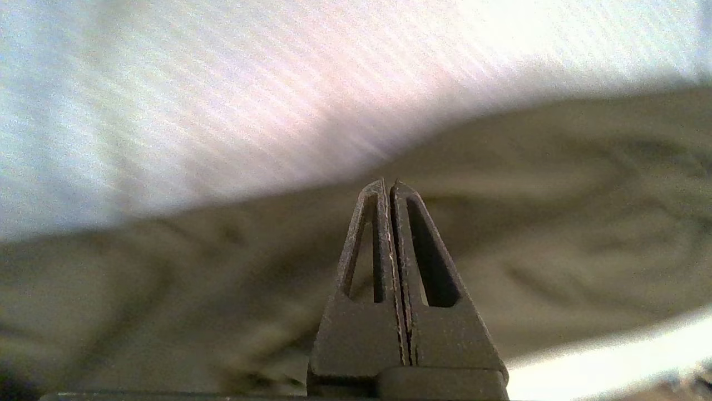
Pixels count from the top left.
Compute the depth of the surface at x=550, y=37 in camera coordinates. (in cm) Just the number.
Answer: 22.0
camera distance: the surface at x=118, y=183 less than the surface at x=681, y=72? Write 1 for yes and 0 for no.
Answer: 1
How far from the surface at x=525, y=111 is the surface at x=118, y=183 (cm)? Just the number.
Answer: 22.9
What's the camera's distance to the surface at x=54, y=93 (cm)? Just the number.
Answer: 13.8
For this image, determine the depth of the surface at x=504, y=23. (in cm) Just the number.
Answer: 20.6
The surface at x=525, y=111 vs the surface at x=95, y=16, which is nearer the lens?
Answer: surface at x=95, y=16
